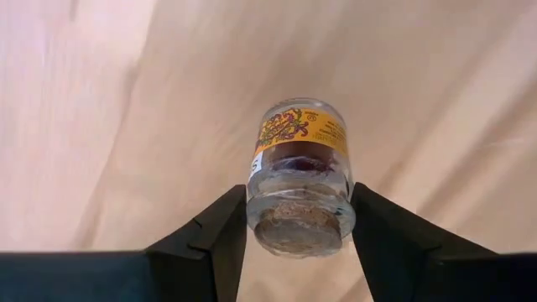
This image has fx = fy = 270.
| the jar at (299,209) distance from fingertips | 29 mm |
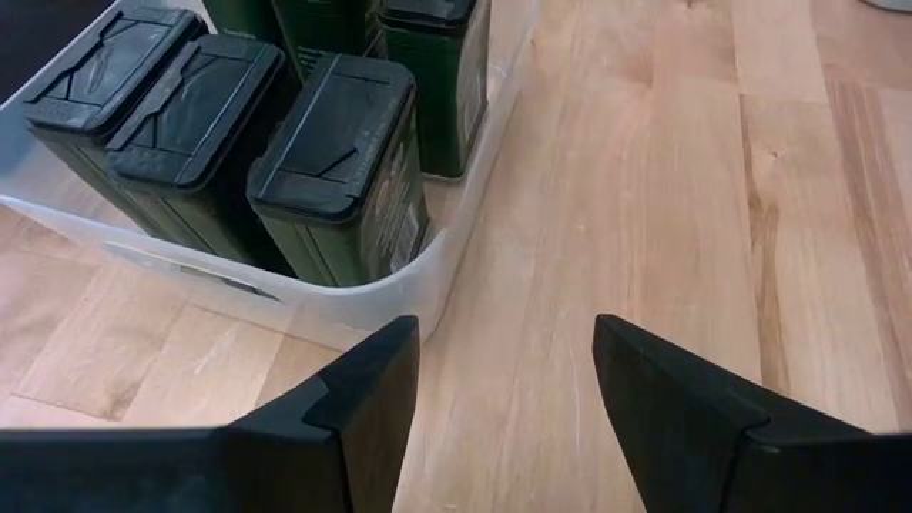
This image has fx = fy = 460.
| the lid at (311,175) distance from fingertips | 63 mm |
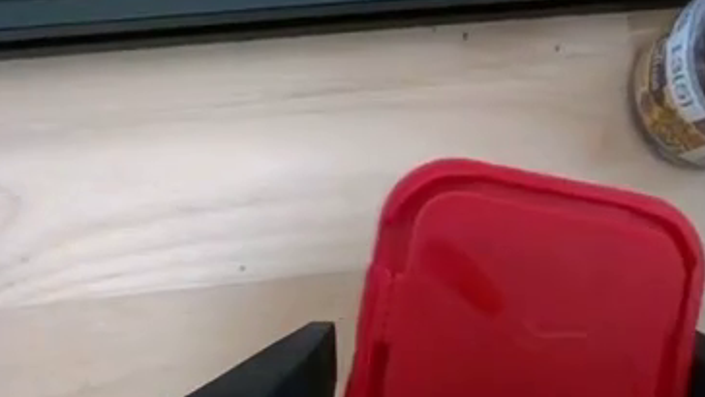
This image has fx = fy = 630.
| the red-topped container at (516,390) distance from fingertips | 25 mm |
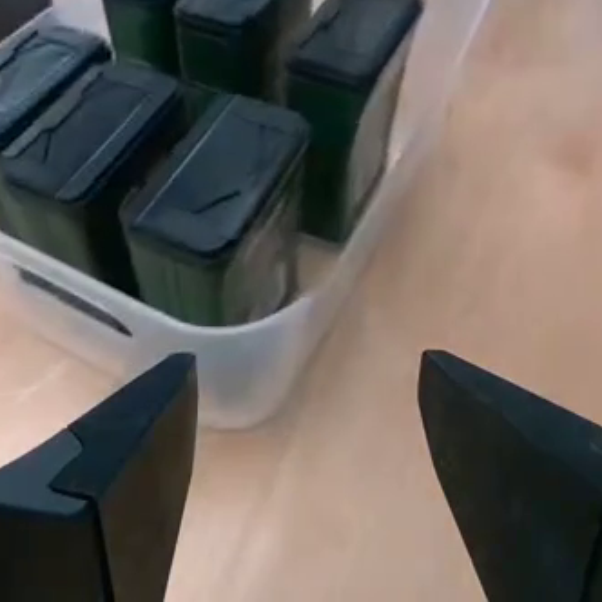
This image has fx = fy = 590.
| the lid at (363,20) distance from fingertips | 137 mm |
